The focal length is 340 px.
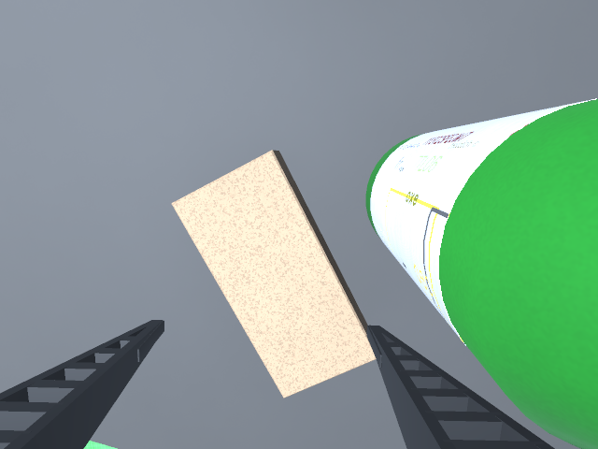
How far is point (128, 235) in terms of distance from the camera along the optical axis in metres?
0.18

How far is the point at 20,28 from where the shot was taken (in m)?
0.16

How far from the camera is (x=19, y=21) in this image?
16.0 centimetres

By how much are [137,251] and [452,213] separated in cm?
16.2

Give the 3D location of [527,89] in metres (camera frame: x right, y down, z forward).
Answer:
(0.105, -0.062, 0.157)

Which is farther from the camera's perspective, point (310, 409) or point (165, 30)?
point (310, 409)

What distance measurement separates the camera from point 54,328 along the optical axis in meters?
0.19

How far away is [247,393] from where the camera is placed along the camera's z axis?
0.637 feet

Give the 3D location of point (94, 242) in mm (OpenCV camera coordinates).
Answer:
(-108, 10, 180)

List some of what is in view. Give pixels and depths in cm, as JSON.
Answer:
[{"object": "bottle", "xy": [507, 251], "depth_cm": 5.0}, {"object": "box", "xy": [277, 273], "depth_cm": 14.7}]

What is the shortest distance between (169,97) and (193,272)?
0.289 feet

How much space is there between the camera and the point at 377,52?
15.6cm

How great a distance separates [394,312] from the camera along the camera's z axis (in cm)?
18.1

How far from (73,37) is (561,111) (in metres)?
0.19

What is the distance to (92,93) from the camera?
6.50 inches

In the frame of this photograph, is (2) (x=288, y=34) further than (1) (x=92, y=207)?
No

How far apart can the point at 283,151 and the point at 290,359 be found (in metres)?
0.10
